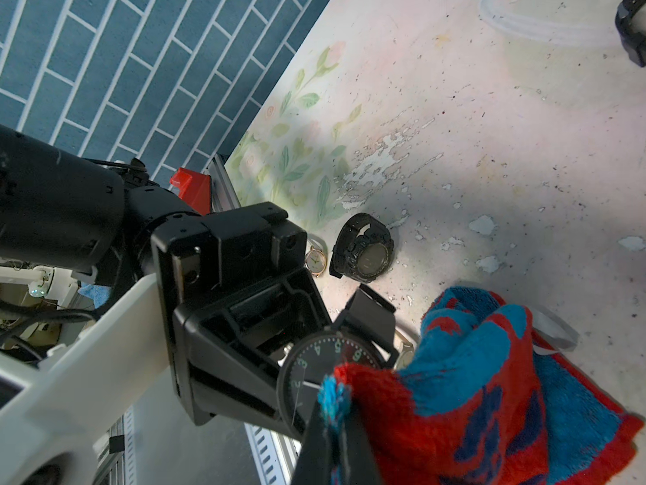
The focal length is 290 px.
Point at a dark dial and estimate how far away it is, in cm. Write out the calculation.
Pixel: (322, 352)
Edges: (280, 408), (356, 339)
Apparent size = √((356 - 280)² + (408 - 339)²) = 103 px
Actual size ≈ 3.4 cm
Depth = focal length · actual size / apparent size = 290 · 3.4 / 103 = 9.6 cm
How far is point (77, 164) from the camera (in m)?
0.142
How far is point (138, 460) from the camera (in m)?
0.552
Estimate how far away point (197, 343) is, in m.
0.118
